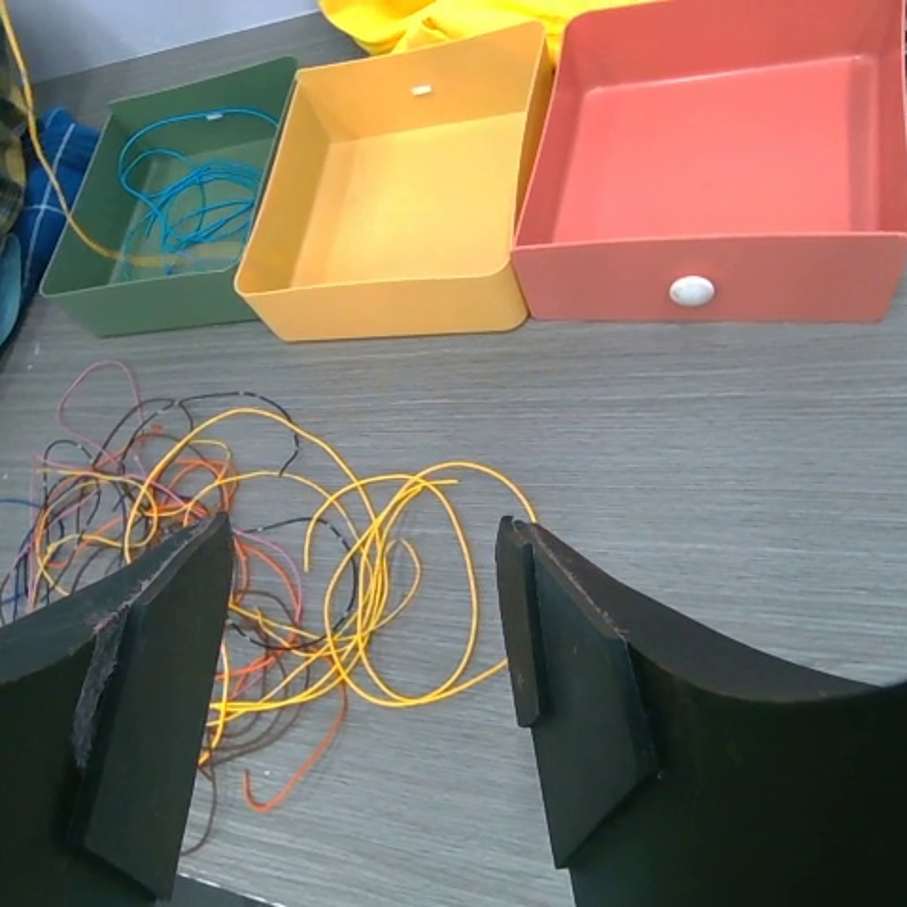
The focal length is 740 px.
Operator: Horizontal position check: is the yellow tray at pixel (x=382, y=235) right or left of the red tray at pixel (x=722, y=178) in the image?
Robot: left
Operator: Is the green tray at pixel (x=114, y=297) farther from the gripper's fingertips than 96 cm, taking the shortest straight path?
Robot: no
Operator: Does a forward move of 80 cm leave the gripper's fingertips short of the yellow tray at pixel (x=382, y=235)?
Robot: no
